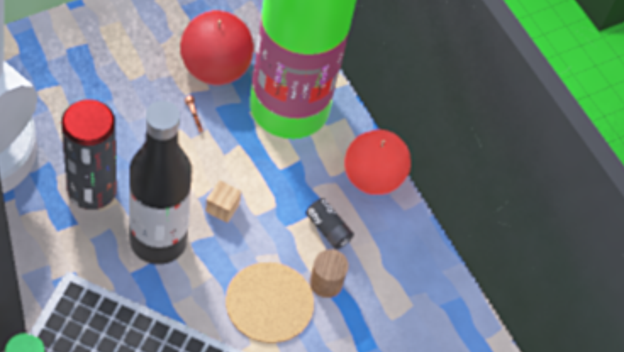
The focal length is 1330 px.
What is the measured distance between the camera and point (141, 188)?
3.997 ft

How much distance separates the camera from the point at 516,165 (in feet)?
4.669

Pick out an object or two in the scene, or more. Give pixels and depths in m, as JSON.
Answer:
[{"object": "coaster", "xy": [270, 302], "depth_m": 1.326}, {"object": "bottle", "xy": [304, 24], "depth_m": 1.262}]

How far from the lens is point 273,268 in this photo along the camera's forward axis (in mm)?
1346

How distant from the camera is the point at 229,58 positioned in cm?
140.5

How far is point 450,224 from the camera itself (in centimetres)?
162.5
